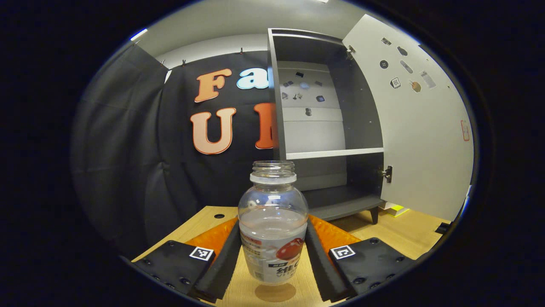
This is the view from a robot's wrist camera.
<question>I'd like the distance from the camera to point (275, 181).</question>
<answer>0.106 m</answer>
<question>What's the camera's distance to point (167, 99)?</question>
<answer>0.709 m</answer>
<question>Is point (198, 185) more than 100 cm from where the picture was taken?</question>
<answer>no</answer>
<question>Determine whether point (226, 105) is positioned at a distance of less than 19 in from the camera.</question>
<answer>no</answer>
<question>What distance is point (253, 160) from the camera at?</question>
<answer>0.767 m</answer>
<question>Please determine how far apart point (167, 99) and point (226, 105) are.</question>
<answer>0.513 m</answer>
